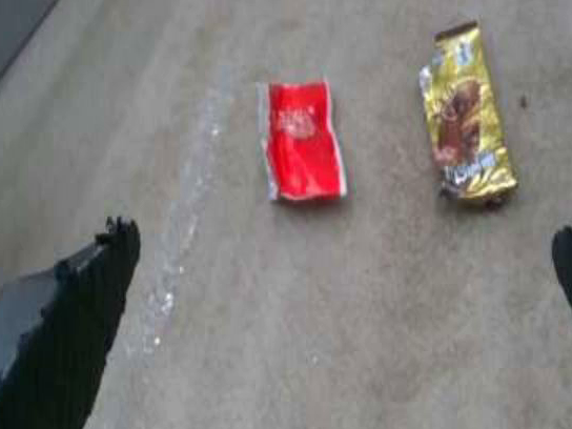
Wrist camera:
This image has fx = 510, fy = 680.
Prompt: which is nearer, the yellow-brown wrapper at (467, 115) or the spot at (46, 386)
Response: spot at (46, 386)

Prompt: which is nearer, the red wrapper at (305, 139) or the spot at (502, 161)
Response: spot at (502, 161)

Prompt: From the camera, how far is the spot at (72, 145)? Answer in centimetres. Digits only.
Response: 79.9

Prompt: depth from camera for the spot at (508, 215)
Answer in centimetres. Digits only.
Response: 48.3

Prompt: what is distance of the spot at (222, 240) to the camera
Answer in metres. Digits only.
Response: 0.589

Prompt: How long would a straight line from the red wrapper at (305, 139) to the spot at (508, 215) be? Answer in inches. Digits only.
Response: 8.7

